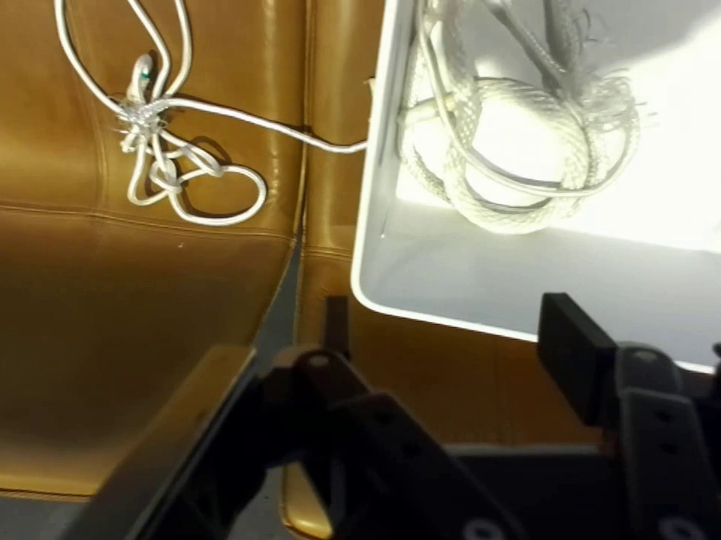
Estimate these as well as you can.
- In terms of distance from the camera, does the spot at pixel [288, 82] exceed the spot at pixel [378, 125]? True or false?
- true
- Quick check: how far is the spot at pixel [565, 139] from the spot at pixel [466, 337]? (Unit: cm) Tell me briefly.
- That's roughly 19.2 cm.
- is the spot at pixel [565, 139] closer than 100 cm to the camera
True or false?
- true
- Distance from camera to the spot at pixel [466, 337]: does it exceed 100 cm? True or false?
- false
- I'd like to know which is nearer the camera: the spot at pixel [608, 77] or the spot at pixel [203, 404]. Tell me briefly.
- The nearer one is the spot at pixel [203, 404].
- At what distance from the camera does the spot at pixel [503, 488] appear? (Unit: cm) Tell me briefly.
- Maybe 8.7 cm.
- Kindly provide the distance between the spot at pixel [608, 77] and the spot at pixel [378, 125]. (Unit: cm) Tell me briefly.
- About 22.0 cm.
